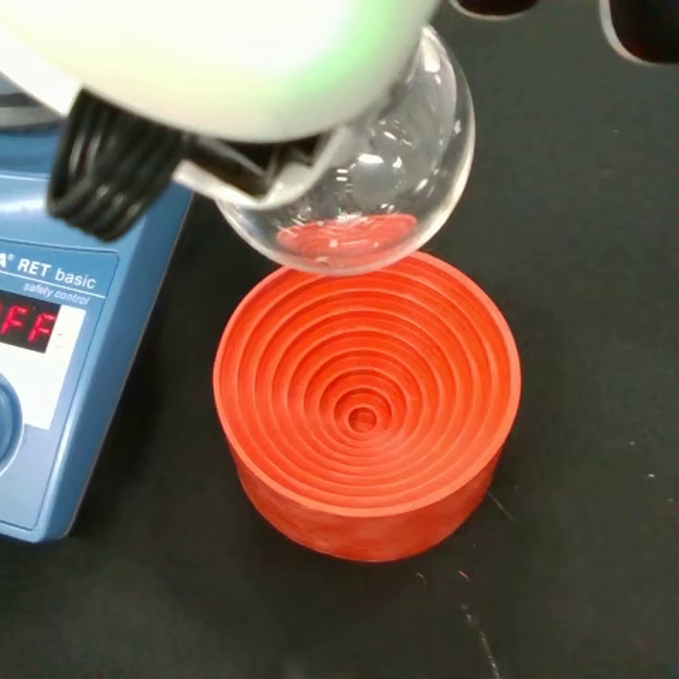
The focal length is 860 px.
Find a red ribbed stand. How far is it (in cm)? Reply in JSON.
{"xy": [368, 388], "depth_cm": 29.2}
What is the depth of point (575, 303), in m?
0.33
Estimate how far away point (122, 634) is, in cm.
28.0
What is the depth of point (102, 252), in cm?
28.2
